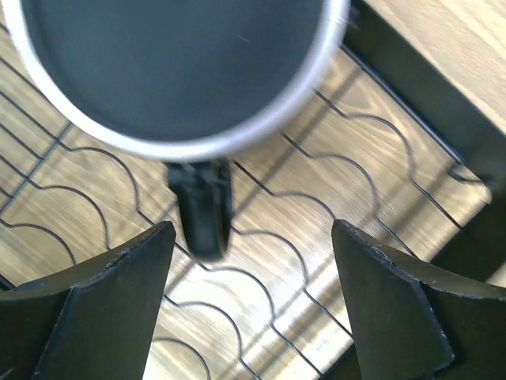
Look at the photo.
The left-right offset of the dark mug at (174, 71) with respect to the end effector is 2 cm to the left.
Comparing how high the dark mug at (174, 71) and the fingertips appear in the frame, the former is higher.
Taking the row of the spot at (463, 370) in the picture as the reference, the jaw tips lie above it.
